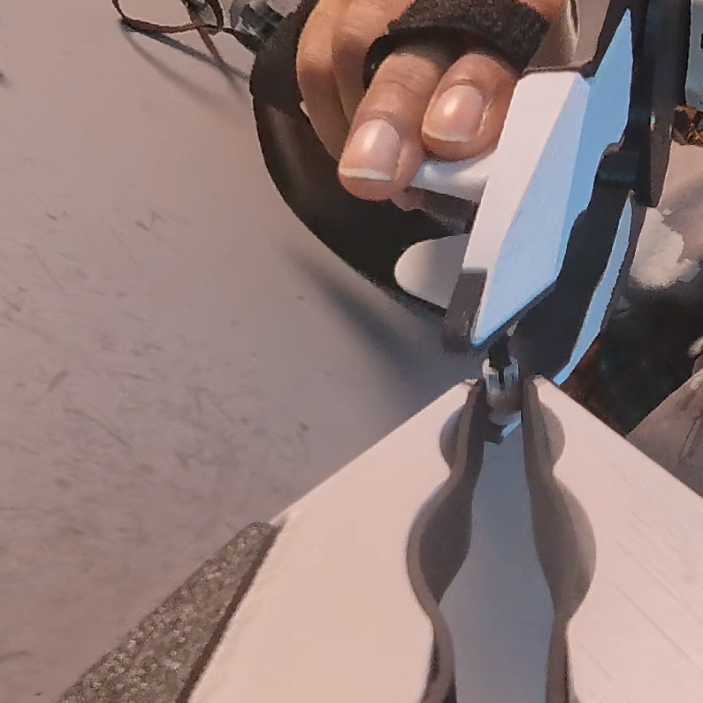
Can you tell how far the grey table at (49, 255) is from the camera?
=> 0.217 meters
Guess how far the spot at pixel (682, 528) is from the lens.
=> 0.086 meters
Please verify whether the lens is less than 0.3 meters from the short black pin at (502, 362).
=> yes
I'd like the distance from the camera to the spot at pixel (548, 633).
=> 0.243 meters
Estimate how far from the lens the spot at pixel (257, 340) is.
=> 0.249 meters
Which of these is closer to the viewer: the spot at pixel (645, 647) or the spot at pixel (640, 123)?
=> the spot at pixel (645, 647)
